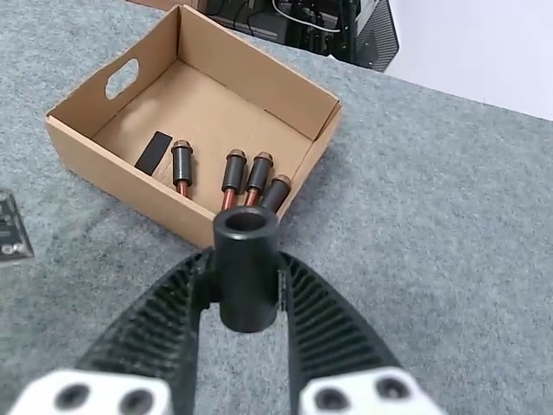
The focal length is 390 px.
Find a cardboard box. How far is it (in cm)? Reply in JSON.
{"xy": [208, 90], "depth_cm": 42.7}
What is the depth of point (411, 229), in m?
0.422
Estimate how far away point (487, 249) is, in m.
0.439
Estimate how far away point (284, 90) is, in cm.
39.9
